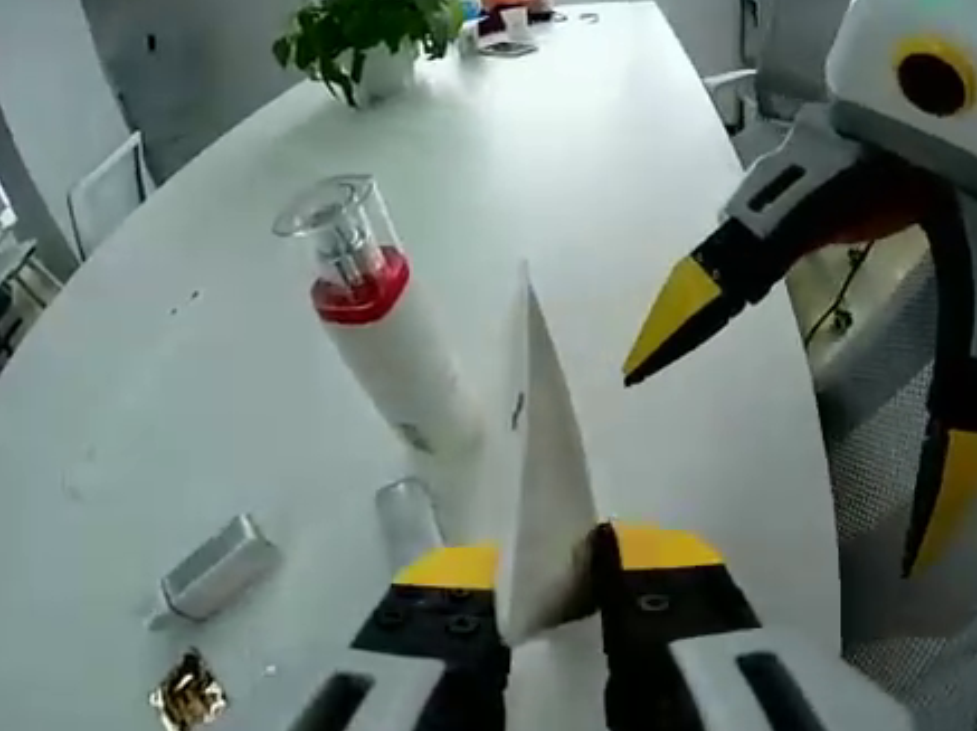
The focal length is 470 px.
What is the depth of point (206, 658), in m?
0.18
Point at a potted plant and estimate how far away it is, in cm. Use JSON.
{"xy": [354, 36], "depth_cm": 71.7}
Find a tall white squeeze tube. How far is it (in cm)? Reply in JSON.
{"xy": [374, 314], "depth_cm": 18.5}
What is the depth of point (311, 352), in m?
0.36
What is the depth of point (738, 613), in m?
0.06
